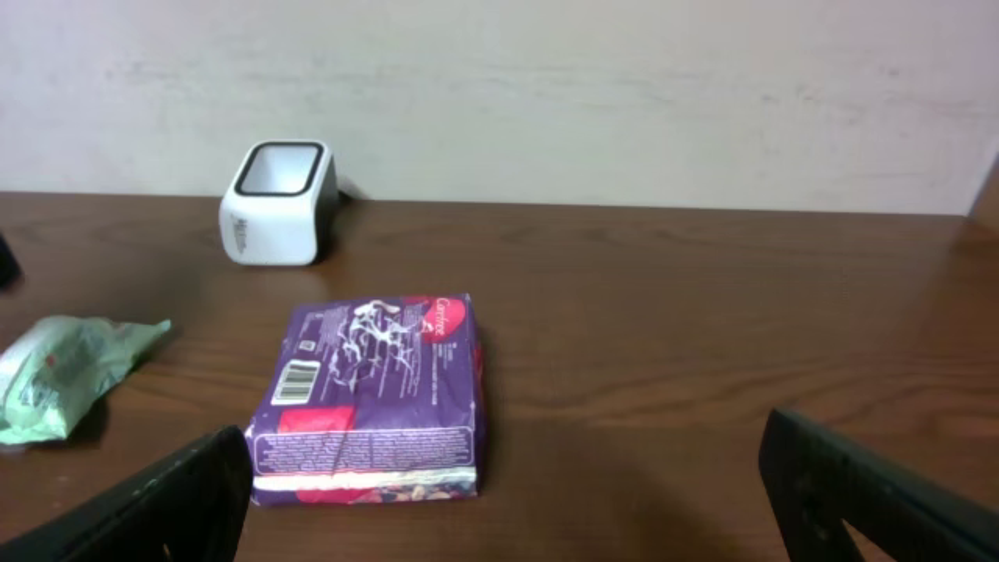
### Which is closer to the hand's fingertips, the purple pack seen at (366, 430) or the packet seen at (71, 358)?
The purple pack.

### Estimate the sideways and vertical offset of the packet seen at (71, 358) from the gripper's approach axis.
Left 26.3 cm, down 10.2 cm.

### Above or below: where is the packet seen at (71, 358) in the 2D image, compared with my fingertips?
Above.

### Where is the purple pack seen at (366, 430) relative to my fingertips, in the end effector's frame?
Left 6.3 cm, down 9.6 cm, forward 11.9 cm.

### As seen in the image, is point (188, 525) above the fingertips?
No.

